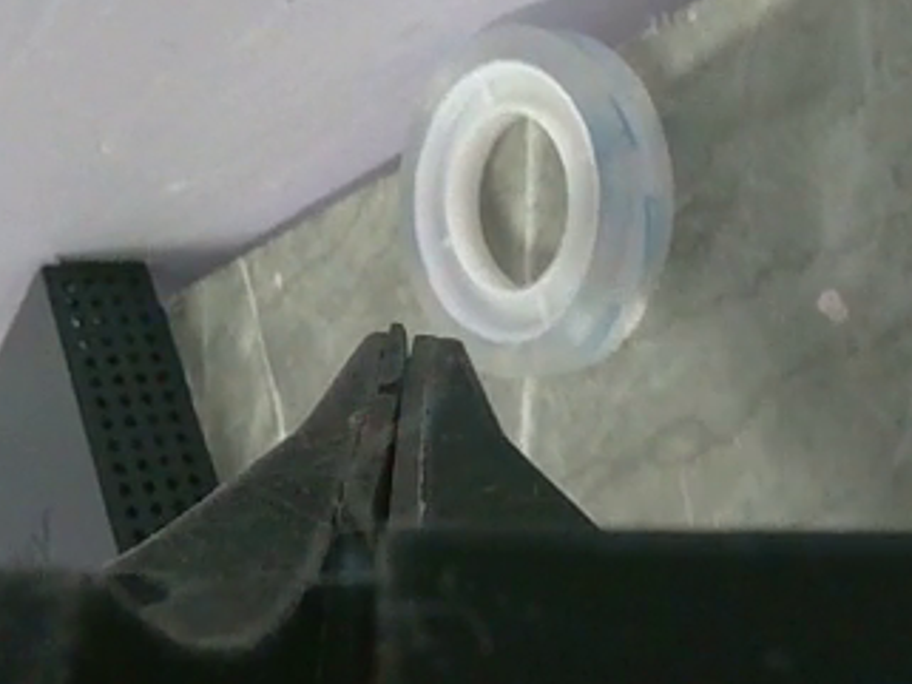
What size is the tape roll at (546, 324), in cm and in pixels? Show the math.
True size ~ 4.8 cm
Edges: (535, 29), (535, 373)
Size in the image = 373 - 29 = 344 px
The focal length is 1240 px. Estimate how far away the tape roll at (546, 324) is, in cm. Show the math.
Depth = focal length * true size / size in the image = 1240 * 4.8 / 344 = 17.3 cm
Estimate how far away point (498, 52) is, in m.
0.177
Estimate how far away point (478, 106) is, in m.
0.184
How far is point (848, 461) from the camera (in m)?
0.140
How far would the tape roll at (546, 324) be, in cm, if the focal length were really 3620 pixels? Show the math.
Depth = focal length * true size / size in the image = 3620 * 4.8 / 344 = 50.5 cm
